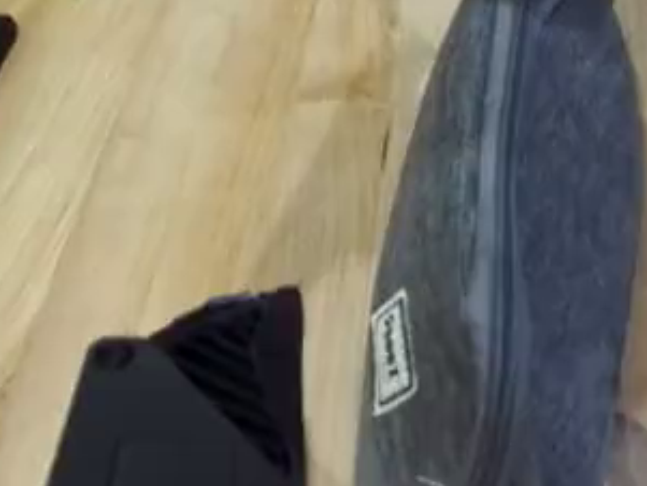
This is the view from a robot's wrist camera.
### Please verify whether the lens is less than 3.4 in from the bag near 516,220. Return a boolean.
false

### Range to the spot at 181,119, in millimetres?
It's about 390 mm away.

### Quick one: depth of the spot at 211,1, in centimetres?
The spot at 211,1 sits about 44.8 cm away.

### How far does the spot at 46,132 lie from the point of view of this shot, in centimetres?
It's 39.5 cm away.

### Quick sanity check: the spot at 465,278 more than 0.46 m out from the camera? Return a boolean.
false

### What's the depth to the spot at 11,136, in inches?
Maybe 15.6 in.

